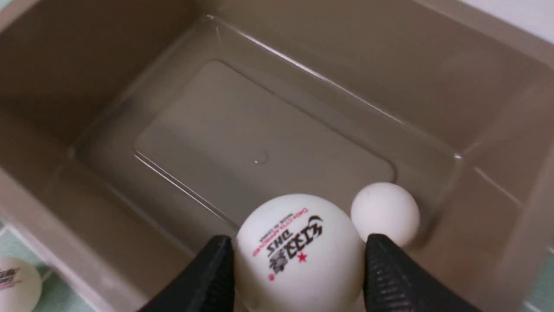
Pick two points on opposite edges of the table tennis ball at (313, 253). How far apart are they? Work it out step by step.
Real span ≈ 3.5 cm
Edge pixels: (234, 253), (363, 253)
Span in the image = 363 − 234 = 129 px
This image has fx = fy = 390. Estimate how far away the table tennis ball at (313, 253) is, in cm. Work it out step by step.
Distance = focal length × real span ÷ span in the image = 390 × 3.5 ÷ 129 = 10.6 cm
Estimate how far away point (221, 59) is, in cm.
31.9
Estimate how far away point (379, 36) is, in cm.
25.3
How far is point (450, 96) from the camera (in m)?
0.253
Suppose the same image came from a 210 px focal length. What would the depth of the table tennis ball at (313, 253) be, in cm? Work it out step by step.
Distance = focal length × real span ÷ span in the image = 210 × 3.5 ÷ 129 = 5.7 cm
